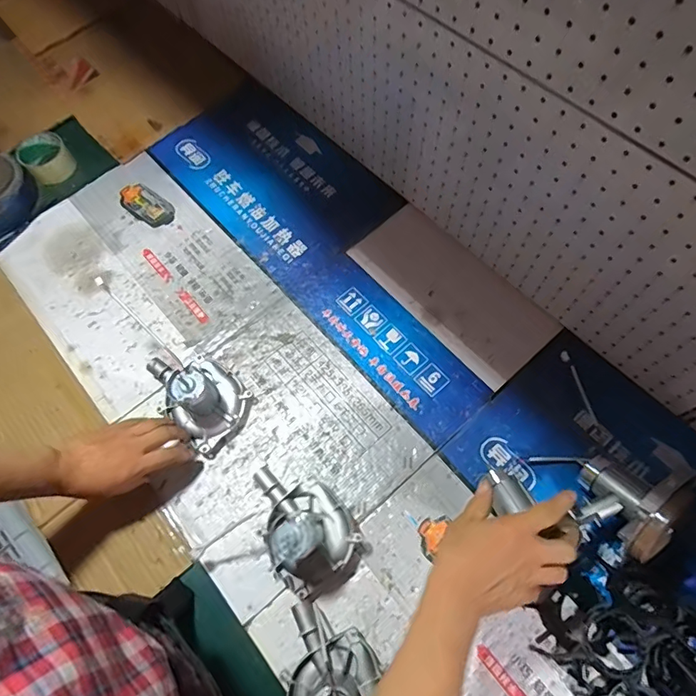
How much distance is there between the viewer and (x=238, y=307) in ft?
2.510

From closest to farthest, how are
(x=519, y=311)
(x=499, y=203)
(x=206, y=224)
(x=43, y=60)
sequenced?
(x=499, y=203), (x=519, y=311), (x=206, y=224), (x=43, y=60)

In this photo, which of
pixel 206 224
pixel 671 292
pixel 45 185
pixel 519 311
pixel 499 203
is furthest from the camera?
pixel 45 185

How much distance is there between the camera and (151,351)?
74.2cm

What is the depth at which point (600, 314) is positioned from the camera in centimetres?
63.7

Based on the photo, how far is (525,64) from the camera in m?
0.492

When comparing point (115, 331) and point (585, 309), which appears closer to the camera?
point (585, 309)

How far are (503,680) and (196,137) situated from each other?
3.419 feet

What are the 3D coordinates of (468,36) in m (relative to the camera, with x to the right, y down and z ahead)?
(0.133, -0.344, 0.527)

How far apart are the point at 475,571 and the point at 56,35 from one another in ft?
5.251

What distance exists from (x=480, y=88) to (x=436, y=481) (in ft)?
1.607

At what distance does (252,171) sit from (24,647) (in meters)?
0.850

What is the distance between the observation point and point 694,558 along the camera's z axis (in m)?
0.567

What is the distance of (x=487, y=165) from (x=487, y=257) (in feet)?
0.513

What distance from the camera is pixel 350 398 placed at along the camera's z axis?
68.7cm

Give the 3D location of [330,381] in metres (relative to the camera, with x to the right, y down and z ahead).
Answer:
(-0.026, 0.050, 0.701)

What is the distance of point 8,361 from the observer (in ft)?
2.440

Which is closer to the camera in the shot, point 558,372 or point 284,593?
point 284,593

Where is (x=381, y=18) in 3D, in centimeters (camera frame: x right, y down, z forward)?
(4.3, -42.8, 61.9)

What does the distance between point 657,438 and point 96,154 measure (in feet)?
3.697

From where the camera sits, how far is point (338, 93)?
31.88 inches

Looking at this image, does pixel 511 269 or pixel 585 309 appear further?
pixel 511 269

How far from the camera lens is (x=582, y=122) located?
481 millimetres
